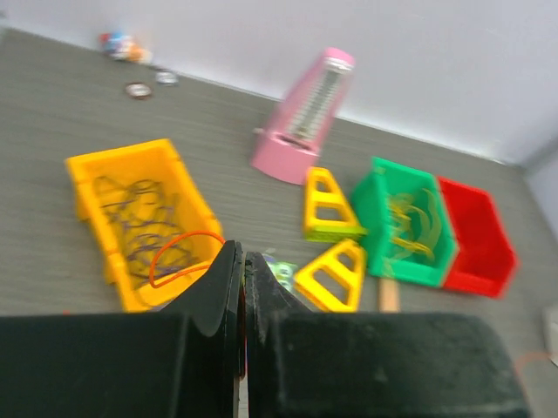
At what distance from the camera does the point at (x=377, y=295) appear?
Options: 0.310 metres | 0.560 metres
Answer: 0.560 metres
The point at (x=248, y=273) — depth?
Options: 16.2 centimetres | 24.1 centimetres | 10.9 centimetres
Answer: 10.9 centimetres
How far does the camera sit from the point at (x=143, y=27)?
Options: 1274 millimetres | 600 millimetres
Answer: 600 millimetres
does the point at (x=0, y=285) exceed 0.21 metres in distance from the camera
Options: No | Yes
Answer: Yes
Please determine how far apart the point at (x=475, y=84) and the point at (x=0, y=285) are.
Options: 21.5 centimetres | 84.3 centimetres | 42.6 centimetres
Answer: 84.3 centimetres
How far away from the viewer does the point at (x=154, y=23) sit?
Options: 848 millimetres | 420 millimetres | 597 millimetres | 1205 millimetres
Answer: 597 millimetres
